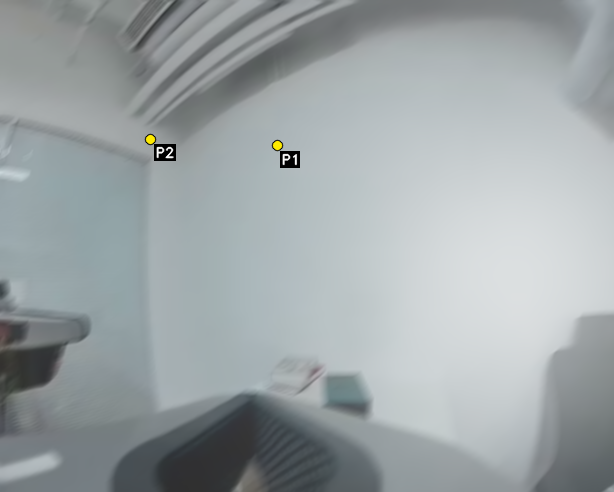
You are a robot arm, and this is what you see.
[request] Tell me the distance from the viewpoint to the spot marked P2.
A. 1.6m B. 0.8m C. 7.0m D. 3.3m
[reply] A
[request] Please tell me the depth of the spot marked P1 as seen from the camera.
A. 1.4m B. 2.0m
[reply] A
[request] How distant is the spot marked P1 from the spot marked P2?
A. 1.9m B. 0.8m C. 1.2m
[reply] C
